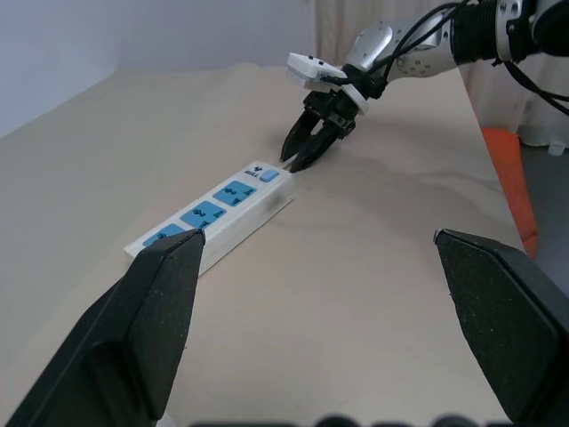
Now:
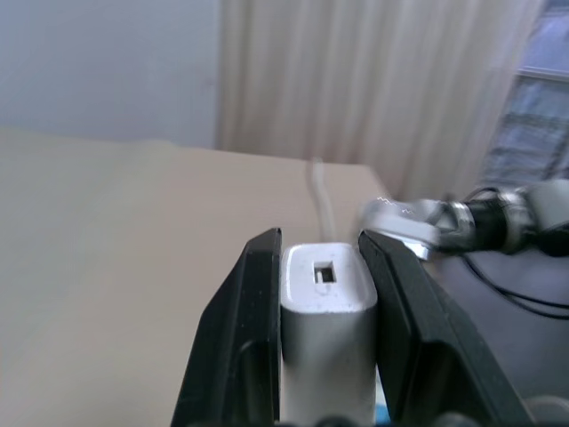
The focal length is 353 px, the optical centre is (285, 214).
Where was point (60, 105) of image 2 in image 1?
[175, 33]
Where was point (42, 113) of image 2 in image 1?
[161, 42]
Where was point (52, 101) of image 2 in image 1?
[168, 31]
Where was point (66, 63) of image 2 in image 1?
out of view
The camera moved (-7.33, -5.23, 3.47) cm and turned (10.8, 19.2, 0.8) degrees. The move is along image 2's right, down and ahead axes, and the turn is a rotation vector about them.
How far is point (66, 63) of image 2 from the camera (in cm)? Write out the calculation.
Match in image 1: out of view, so can't triangulate
Estimated depth ≈ 90.7 cm
